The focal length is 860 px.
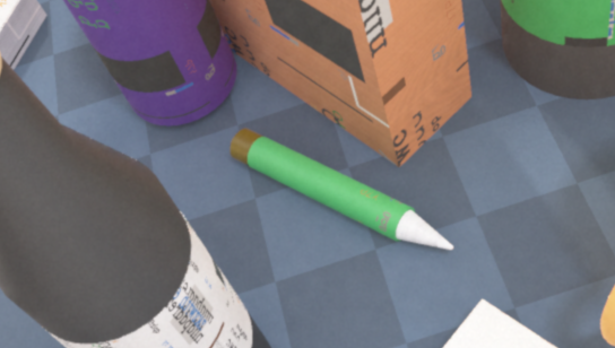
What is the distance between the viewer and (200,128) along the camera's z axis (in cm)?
47.6

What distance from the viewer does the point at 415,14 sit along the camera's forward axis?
36.8 cm

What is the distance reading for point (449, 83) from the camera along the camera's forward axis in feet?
1.380

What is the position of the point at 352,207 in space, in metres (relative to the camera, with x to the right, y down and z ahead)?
(0.021, 0.016, 0.408)

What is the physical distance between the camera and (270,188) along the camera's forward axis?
0.443 metres

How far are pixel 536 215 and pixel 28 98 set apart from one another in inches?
9.93

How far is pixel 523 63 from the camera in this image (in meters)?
0.434

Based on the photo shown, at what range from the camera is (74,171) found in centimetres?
24.5

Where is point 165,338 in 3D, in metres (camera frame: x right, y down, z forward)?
(-0.048, 0.056, 0.293)

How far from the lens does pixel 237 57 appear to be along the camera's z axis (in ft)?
1.639

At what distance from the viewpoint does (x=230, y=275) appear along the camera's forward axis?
1.376 feet

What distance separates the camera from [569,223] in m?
0.393

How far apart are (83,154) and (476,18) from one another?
287 millimetres

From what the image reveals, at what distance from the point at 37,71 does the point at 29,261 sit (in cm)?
30.5

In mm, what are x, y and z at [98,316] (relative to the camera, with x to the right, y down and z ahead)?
(-64, 44, 267)
